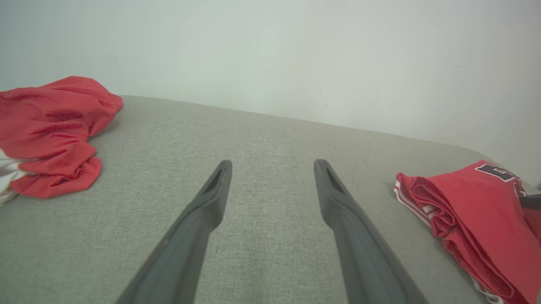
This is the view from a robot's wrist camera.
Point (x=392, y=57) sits 56.5 cm from the camera.
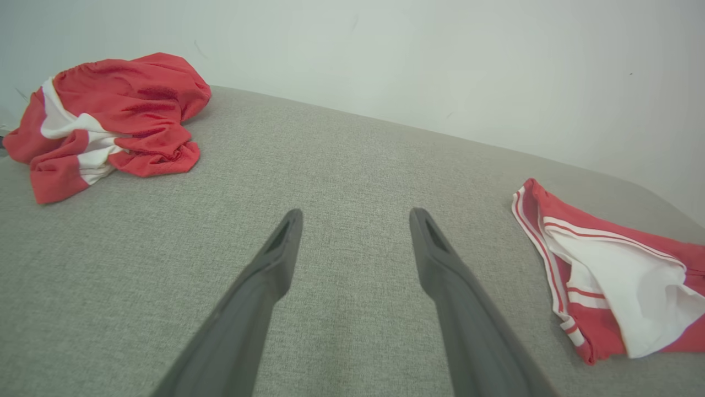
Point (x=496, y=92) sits 61.0 cm from the camera.
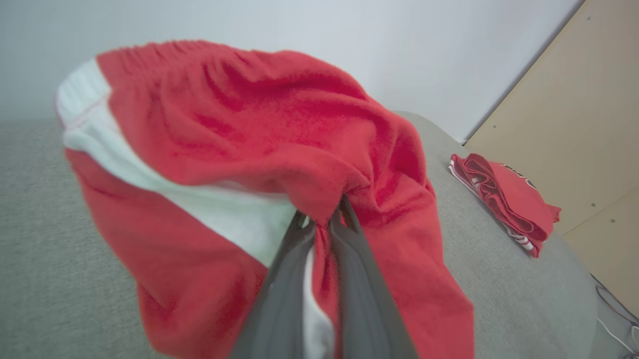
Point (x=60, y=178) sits 17.9 cm from the camera.
